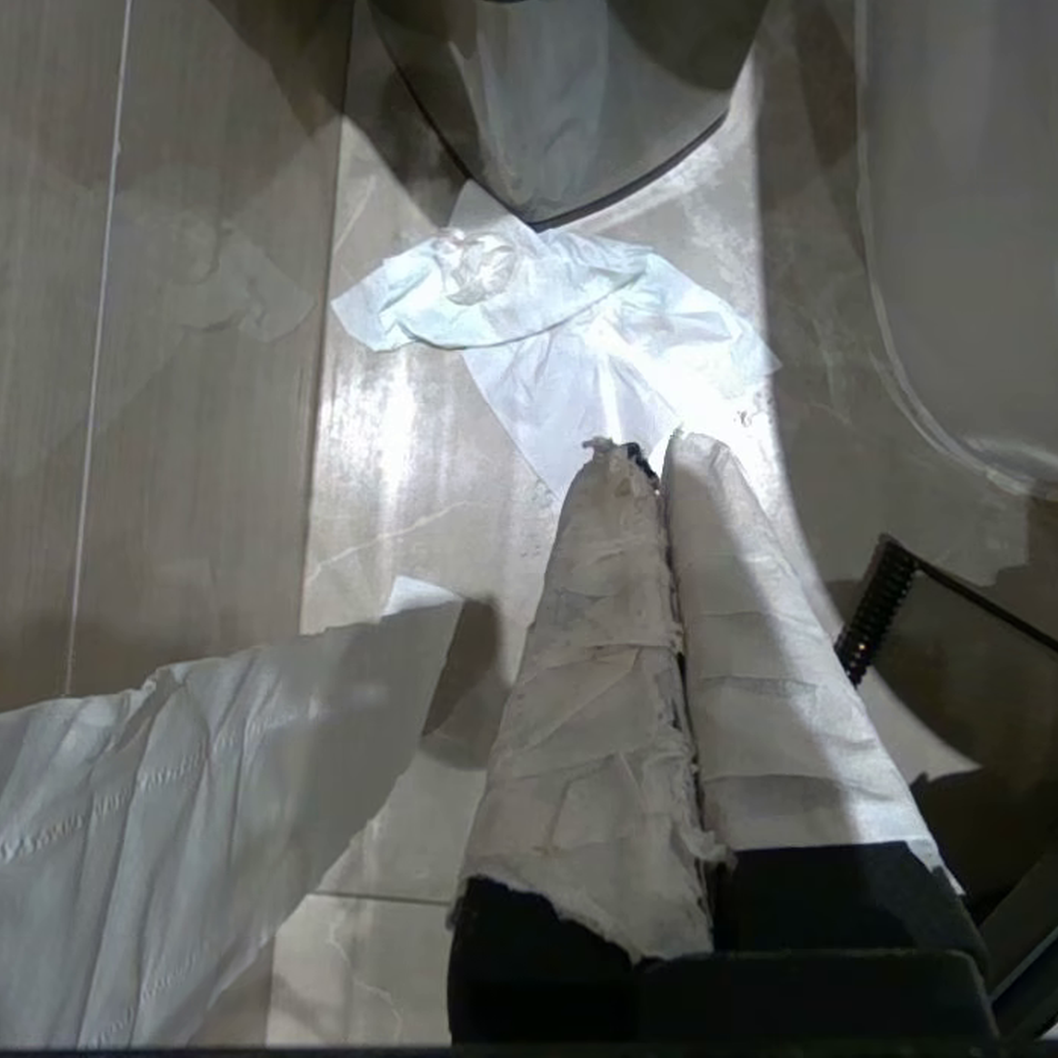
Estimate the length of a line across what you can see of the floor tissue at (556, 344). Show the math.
Actual span ≈ 13.7 cm
Opposite edges: (498, 419), (633, 246)
Span in pixels = sqrt((633 - 498)^2 + (419 - 246)^2) = 219 px
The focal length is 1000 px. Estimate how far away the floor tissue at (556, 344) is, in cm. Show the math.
Distance = focal length * actual span / span in pixels = 1000 * 13.7 / 219 = 62.6 cm
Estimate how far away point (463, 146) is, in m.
0.58
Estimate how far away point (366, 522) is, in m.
0.62
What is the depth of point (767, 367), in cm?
62.0
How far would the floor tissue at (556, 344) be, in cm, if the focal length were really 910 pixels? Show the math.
Distance = focal length * actual span / span in pixels = 910 * 13.7 / 219 = 56.9 cm
